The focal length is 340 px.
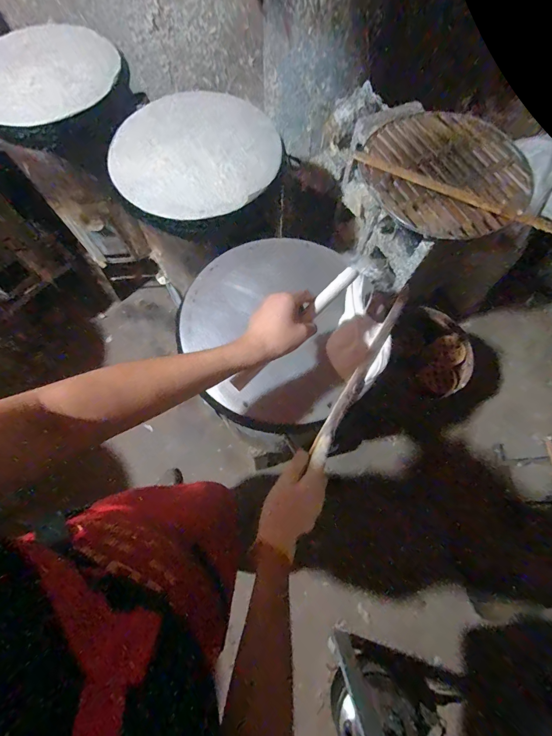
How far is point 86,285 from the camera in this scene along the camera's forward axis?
1333 mm

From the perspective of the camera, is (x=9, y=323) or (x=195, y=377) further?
(x=9, y=323)

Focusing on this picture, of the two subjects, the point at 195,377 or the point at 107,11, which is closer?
the point at 195,377

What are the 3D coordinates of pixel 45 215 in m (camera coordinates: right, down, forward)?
(-0.692, -0.458, 1.007)

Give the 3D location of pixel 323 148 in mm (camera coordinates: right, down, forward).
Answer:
(152, -696, 1062)

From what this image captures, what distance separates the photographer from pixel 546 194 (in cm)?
119.9

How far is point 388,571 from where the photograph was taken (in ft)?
3.941

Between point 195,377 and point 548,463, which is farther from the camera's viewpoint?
point 548,463

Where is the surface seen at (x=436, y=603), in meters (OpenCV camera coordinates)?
(0.511, 0.749, 1.068)

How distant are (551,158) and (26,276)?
6.044 ft

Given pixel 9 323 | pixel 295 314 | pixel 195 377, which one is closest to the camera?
pixel 195 377

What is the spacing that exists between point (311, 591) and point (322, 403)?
1.021 metres

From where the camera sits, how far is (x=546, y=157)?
1162mm

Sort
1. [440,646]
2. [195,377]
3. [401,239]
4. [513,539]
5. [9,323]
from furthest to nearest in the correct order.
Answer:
1. [9,323]
2. [513,539]
3. [440,646]
4. [401,239]
5. [195,377]

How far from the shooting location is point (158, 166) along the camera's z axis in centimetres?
70.7

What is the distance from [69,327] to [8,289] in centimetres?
29.7

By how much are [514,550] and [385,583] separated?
0.430 meters

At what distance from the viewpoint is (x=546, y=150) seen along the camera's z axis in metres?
1.157

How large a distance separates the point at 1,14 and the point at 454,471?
7.786 ft

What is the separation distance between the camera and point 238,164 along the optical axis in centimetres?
72.3

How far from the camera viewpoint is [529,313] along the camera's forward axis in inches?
61.46

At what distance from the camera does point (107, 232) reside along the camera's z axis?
1064 millimetres

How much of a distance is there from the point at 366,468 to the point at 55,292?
140.0 cm
